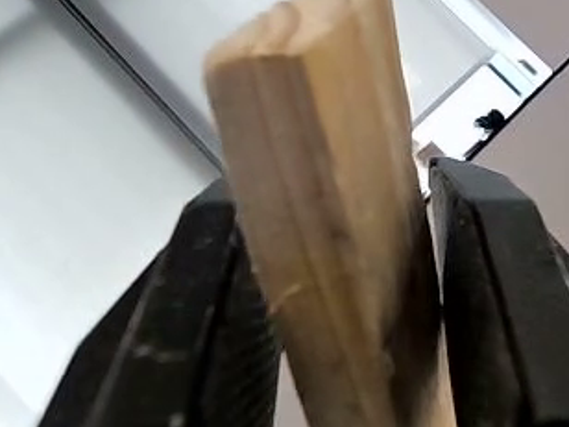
The depth of the spot at column 235, row 85 is 2 inches.
The camera is separated from the spot at column 294, row 187 by 2 inches.
In camera coordinates, the spot at column 276, row 87 has a depth of 2 inches.
